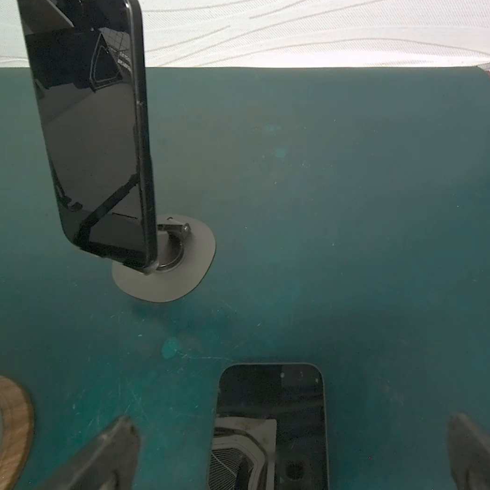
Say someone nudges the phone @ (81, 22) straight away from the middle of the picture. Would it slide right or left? left
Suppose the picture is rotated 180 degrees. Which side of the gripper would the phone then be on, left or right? right
